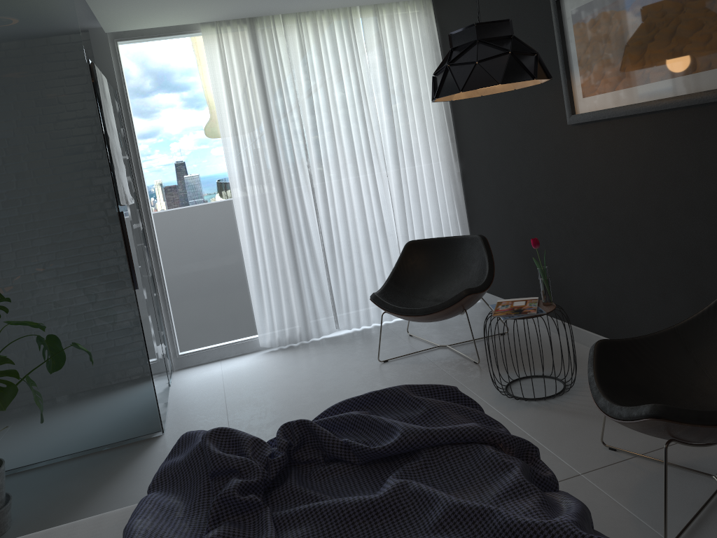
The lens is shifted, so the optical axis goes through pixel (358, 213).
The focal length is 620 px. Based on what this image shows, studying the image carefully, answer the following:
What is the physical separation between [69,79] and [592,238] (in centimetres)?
298

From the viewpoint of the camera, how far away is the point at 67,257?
10.9 ft

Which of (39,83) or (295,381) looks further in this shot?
(295,381)

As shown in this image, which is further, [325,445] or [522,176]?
[522,176]

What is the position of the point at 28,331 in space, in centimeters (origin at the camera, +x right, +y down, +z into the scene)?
(-175, 62, 328)

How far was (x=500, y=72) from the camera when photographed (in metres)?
2.84

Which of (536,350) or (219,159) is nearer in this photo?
(536,350)

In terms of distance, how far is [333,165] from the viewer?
4810 mm

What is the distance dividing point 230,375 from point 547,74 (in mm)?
2872

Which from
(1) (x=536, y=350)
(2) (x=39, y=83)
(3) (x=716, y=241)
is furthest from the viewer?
(1) (x=536, y=350)

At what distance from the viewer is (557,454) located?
8.43ft

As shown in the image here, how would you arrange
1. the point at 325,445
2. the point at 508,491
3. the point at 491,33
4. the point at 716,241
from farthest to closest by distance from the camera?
1. the point at 491,33
2. the point at 716,241
3. the point at 325,445
4. the point at 508,491

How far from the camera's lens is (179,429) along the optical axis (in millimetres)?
3505

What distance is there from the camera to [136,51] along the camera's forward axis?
178 inches

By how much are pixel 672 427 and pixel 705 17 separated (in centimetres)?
162

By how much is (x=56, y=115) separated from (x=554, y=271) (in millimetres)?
3060

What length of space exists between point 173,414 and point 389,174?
92.8 inches

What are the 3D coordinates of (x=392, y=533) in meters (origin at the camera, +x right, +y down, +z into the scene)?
(0.07, 0.70, 1.36)

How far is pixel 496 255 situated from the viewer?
471 cm

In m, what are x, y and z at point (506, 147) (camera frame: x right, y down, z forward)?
(1.02, -0.46, 4.26)

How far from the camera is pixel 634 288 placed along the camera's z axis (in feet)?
10.6

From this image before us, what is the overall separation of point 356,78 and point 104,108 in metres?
1.97

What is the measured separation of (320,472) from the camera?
64.8 inches
